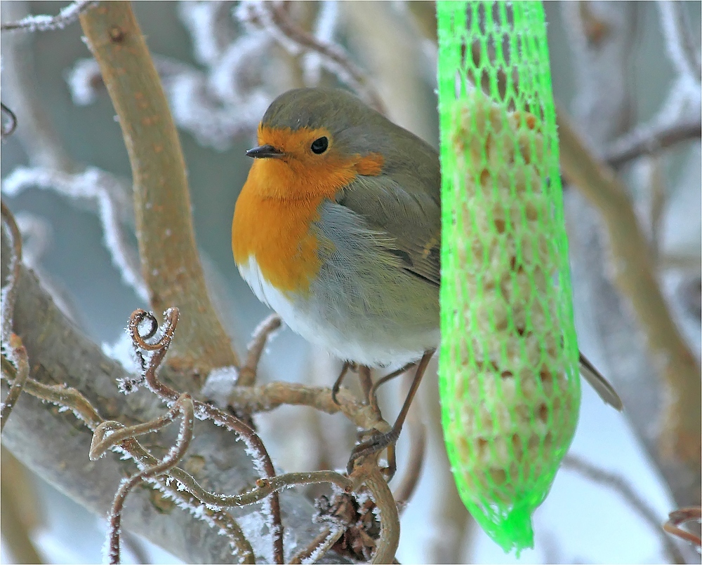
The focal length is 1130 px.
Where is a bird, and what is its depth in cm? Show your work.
Location: (349, 233)
Opposite edges: (276, 99), (420, 379)
Apparent size = √((420 - 276)² + (379 - 99)²) = 315 px
Physical size ≈ 11.0 cm
Depth = focal length × physical size / apparent size = 1130 × 11.0 / 315 = 39.5 cm
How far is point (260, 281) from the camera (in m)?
0.40
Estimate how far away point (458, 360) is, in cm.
31.6
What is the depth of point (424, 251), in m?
0.39
